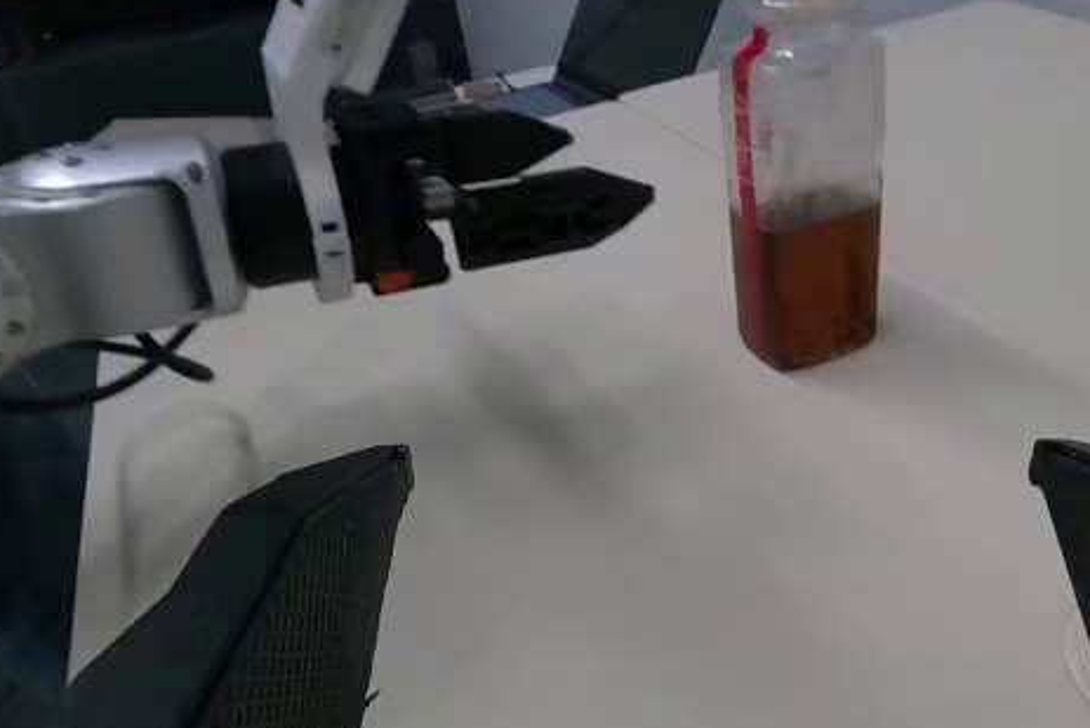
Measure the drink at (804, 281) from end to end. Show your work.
True size ~ 5.6 cm
Edge pixels: (737, 287), (876, 275)
Size in pixels = sqrt((876 - 737)**2 + (287 - 275)**2) = 140 px
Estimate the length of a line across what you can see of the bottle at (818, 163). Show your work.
True size ~ 5.8 cm
Edge pixels: (728, 163), (881, 163)
Size in pixels = 881 - 728 = 153 px
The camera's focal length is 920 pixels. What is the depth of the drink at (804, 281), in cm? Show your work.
Depth = focal length * true size / size in pixels = 920 * 5.6 / 140 = 36.8 cm
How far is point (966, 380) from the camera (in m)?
0.368
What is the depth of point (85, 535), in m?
0.356
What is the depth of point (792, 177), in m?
0.333
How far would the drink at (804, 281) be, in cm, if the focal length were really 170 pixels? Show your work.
Depth = focal length * true size / size in pixels = 170 * 5.6 / 140 = 6.8 cm
